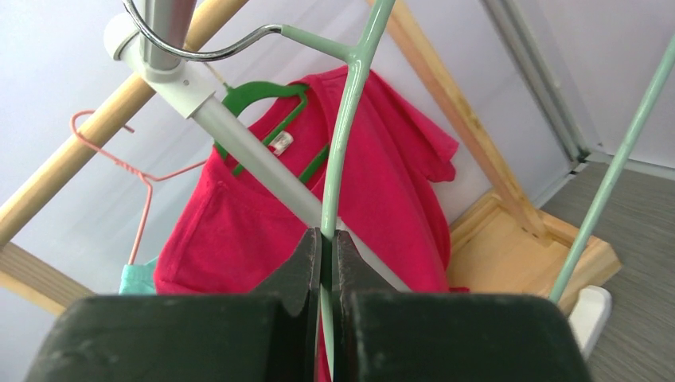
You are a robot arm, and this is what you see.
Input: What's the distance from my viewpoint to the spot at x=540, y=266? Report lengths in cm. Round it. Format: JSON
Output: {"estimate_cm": 52}
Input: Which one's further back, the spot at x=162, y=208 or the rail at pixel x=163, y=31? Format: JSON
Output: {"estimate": "spot at x=162, y=208"}
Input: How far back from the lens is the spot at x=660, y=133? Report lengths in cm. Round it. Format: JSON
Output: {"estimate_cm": 48}
